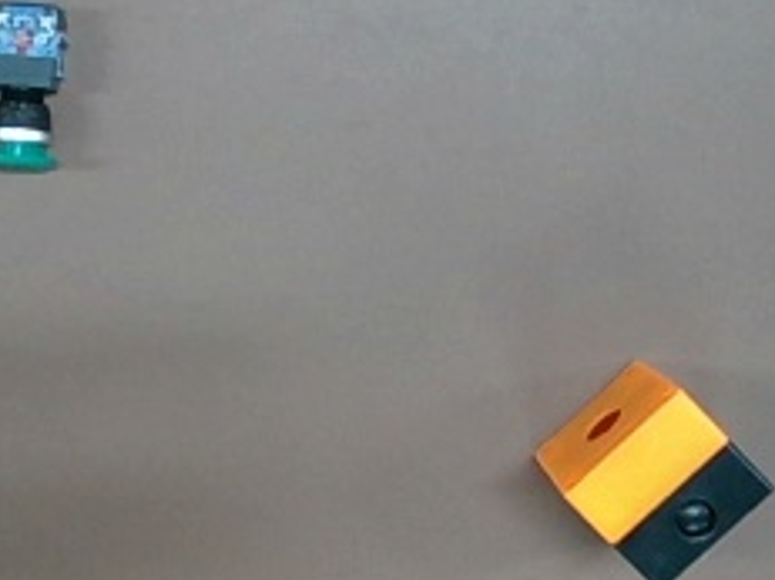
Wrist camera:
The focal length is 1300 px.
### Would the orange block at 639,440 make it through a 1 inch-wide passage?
no

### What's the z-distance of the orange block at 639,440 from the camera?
about 23.2 inches

